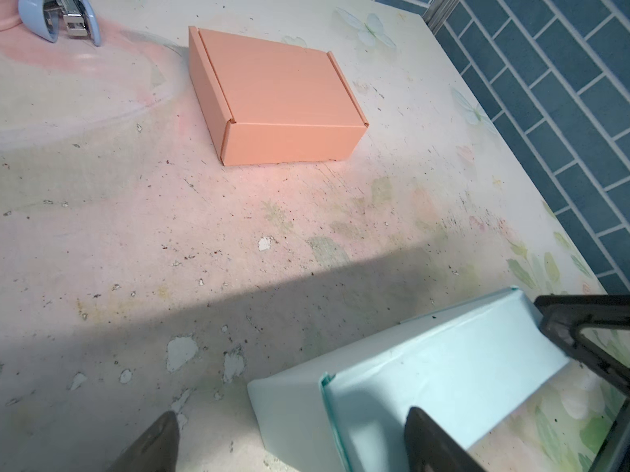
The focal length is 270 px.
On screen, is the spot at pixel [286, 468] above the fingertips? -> no
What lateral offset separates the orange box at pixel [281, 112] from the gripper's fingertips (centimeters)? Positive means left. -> +0.3
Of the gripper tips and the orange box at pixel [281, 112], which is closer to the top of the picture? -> the orange box at pixel [281, 112]
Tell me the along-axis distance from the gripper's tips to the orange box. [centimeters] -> 20.5
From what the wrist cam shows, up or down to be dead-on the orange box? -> up
